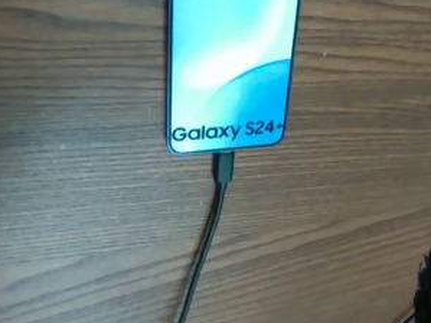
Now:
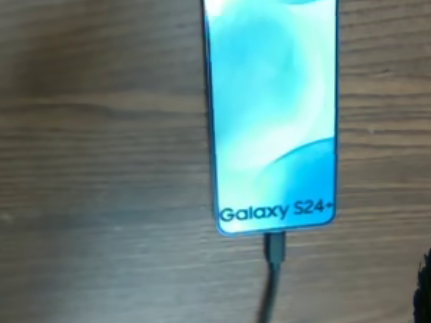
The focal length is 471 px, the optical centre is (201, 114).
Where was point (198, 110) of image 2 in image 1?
[156, 23]
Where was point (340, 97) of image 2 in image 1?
[300, 18]
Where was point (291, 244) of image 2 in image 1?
[239, 164]
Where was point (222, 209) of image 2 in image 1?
[175, 129]
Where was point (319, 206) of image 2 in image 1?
[269, 127]
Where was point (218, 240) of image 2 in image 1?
[168, 159]
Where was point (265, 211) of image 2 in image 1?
[218, 131]
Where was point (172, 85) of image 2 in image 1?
out of view
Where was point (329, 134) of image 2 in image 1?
[286, 56]
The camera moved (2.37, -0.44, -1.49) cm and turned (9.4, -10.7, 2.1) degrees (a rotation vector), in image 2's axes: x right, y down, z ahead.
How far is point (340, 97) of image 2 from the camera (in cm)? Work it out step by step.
In image 1: (300, 18)
Lens distortion: small
Without the rotation = (300, 18) rotated by (-9.4, 10.7, -2.1) degrees = (391, 88)
Parallax in x = 391 - 340 = 51 px
Pixels from centre = 391 - 201 = 190 px
Depth = (focal length × move right - pixels from centre × move ahead) / parallax = (471 × 2.37 - 190 × (-1.49)) / 51 = (1116.27 - (-283.1)) / 51 = 1399.37 / 51 = 27.4 cm
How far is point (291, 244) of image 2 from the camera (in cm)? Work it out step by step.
In image 1: (239, 164)
Lens distortion: small
Without the rotation = (239, 164) rotated by (-9.4, 10.7, -2.1) degrees = (336, 244)
Parallax in x = 336 - 291 = 45 px
Pixels from centre = 336 - 201 = 135 px
Depth = (focal length × move right - pixels from centre × move ahead) / parallax = (471 × 2.37 - 135 × (-1.49)) / 45 = (1116.27 - (-201.15)) / 45 = 1317.42 / 45 = 29.3 cm
